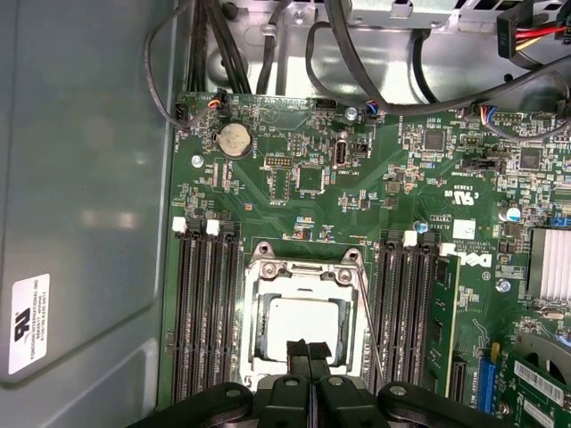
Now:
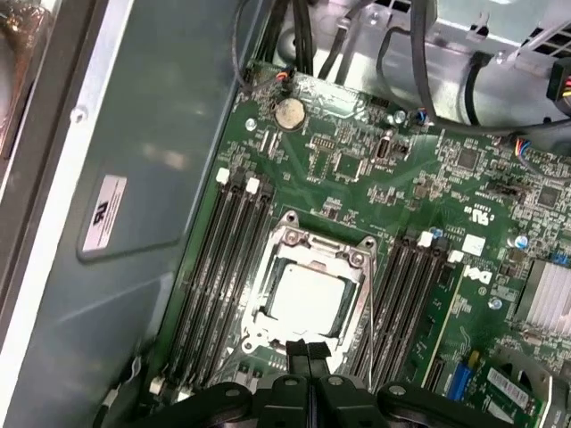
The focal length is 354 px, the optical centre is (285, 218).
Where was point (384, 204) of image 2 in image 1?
[358, 210]
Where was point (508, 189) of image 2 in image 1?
[485, 162]
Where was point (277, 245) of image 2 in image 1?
[256, 282]
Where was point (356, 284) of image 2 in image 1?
[350, 303]
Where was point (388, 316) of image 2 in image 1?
[393, 328]
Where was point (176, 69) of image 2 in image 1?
[80, 135]
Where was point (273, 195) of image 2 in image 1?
[239, 230]
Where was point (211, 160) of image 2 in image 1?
[165, 208]
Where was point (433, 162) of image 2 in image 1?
[399, 153]
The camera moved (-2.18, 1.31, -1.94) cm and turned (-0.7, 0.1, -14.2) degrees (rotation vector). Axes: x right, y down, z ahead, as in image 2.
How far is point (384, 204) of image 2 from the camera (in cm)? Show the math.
Same point in image 1: (358, 210)
Lens distortion: small
Corrected for the turn = (358, 210) rotated by (0.7, -0.1, 14.2) degrees = (358, 224)
Shift in x = 358 - 384 = -26 px
Pixels from centre = 358 - 285 = 73 px
Depth = (focal length * move right - pixels from centre * move ahead) / shift = (354 * (-2.18) - 73 * (-1.94)) / (-26) = (-771.72 - (-141.62)) / (-26) = -630.1 / (-26) = 24.2 cm
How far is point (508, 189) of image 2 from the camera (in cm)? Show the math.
Same point in image 1: (485, 162)
Lens distortion: small
Corrected for the turn = (485, 162) rotated by (0.7, -0.1, 14.2) degrees = (493, 208)
Shift in y = 208 - 189 = 19 px
Pixels from centre = 208 - 218 = -10 px
Depth = (focal length * move down - pixels from centre * move ahead) / shift = (354 * 1.31 - (-10) * (-1.94)) / 19 = (463.74 - 19.4) / 19 = 444.34 / 19 = 23.4 cm
